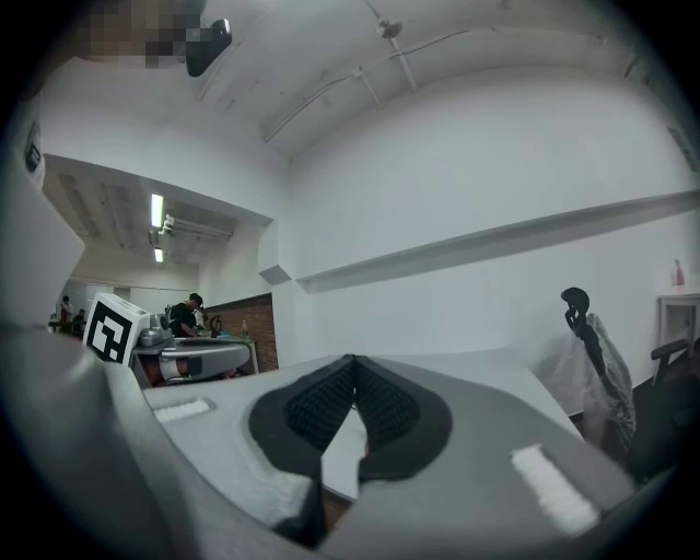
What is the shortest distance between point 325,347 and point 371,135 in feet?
6.651

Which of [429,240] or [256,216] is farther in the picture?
[256,216]

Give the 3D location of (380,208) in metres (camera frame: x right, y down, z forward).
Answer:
(0.189, -0.493, 1.122)

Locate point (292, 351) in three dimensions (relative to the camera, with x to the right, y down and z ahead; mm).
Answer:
(-589, 719, 1459)

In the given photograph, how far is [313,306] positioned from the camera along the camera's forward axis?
161.0cm

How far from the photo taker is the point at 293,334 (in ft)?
4.809

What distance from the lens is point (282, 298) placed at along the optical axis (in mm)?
1592

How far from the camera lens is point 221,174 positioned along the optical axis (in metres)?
1.085

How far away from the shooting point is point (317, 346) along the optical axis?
155.4 centimetres

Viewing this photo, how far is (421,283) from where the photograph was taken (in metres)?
1.087

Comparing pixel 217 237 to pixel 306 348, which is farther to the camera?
pixel 217 237

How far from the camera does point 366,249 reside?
115.3 centimetres

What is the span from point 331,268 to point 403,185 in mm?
818

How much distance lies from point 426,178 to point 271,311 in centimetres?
218.1

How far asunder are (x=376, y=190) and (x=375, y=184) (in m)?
0.062

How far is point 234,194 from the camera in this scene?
1197 mm

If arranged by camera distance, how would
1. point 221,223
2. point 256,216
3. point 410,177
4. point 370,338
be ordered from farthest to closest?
point 221,223
point 256,216
point 370,338
point 410,177

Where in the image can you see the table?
[341, 451]
